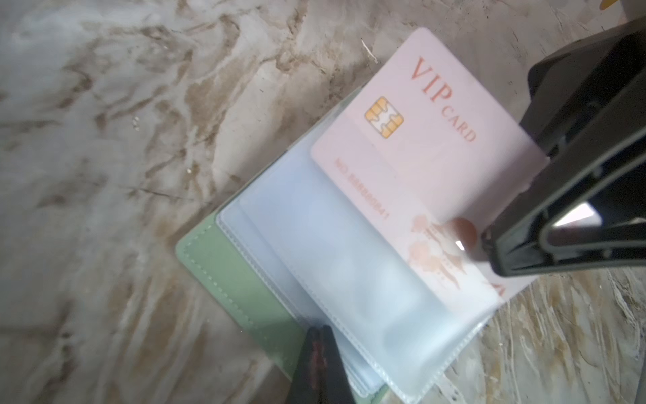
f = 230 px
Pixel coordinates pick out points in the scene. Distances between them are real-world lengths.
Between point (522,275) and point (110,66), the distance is 172 millimeters.
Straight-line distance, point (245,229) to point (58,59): 99 millimeters.
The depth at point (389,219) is 84 millimeters.
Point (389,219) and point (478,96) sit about 53 millimeters from each other.
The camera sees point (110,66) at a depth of 97 millimeters.
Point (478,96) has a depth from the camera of 83 millimeters.
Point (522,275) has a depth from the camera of 70 millimeters.
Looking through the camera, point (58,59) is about 91 millimeters away.
